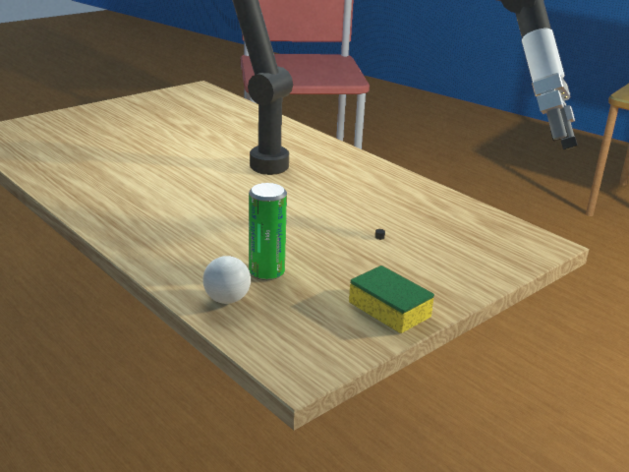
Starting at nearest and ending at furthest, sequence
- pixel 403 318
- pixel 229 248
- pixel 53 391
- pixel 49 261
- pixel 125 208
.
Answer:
pixel 403 318
pixel 229 248
pixel 125 208
pixel 53 391
pixel 49 261

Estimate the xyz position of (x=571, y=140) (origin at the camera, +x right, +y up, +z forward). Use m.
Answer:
(0.397, 0.148, 1.199)

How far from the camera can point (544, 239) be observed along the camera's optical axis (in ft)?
4.17

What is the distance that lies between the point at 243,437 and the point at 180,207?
71.4 centimetres

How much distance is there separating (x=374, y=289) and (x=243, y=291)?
177 mm

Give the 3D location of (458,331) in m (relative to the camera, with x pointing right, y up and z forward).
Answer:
(0.197, -0.131, 1.063)

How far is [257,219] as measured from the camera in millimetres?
1075

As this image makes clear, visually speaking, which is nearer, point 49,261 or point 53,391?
point 53,391

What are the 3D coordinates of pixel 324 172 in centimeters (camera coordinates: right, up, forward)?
(2.0, 12.0, 147.4)

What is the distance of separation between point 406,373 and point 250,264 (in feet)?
3.38

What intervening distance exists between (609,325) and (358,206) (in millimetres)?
1256

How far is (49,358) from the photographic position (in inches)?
80.15

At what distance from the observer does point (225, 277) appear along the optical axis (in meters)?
1.03

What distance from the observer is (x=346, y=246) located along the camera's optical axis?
1.22 metres

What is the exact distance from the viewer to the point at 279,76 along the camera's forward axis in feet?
4.56

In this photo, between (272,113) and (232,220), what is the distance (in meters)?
0.24

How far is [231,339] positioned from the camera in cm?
99.3

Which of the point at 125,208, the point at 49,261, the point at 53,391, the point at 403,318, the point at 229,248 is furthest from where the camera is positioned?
the point at 49,261

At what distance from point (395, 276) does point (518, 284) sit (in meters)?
0.20

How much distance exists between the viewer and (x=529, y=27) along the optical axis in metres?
1.16

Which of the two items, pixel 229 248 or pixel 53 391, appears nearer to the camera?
pixel 229 248

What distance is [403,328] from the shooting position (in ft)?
3.33
